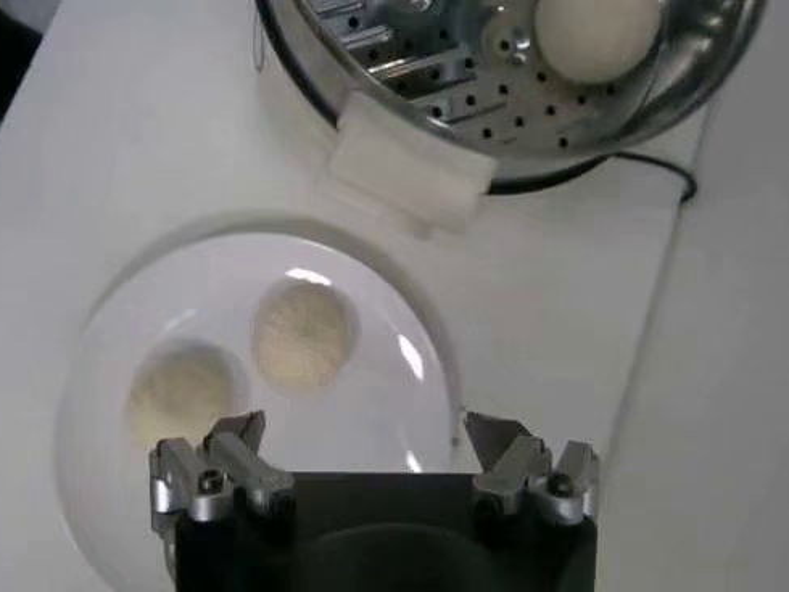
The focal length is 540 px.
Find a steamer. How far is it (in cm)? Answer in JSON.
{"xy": [467, 102], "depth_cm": 33.9}
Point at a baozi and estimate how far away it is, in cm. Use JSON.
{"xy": [599, 36], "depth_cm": 31.7}
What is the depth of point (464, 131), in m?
0.338
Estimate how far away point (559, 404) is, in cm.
49.4
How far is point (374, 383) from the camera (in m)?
0.456
